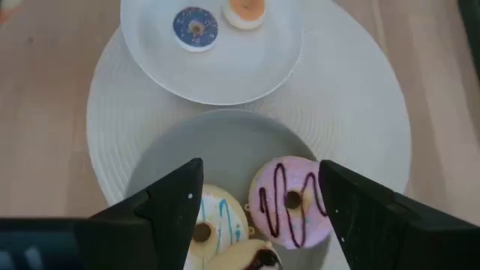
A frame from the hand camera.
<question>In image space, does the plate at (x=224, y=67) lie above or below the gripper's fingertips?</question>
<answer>above</answer>
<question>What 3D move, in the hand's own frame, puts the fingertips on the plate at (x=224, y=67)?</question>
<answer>left: 1.1 in, up: 1.2 in and forward: 7.1 in</answer>
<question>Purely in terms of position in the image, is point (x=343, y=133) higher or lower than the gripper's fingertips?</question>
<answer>higher</answer>
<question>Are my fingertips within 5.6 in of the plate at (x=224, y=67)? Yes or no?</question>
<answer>no</answer>
